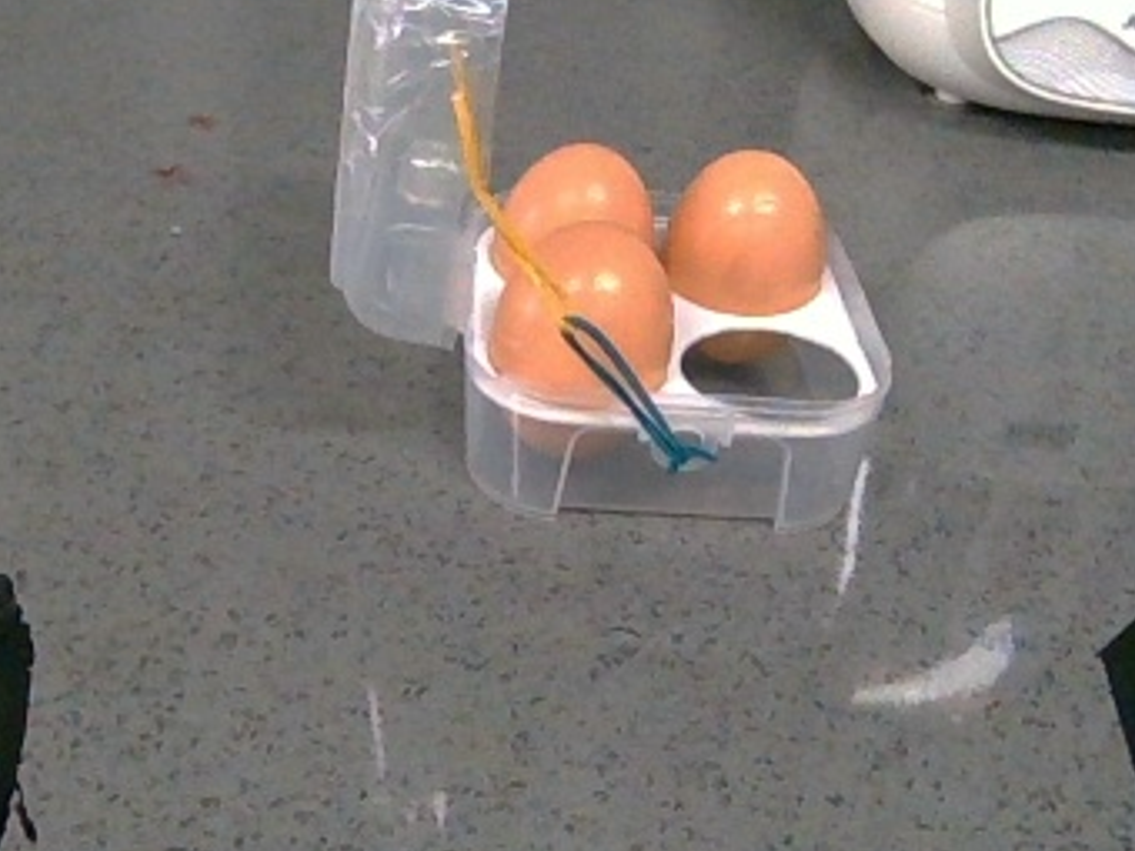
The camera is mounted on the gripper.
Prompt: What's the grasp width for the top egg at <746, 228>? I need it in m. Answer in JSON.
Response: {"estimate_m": 0.038}

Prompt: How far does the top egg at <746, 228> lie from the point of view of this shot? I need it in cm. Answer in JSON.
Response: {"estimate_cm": 32.3}

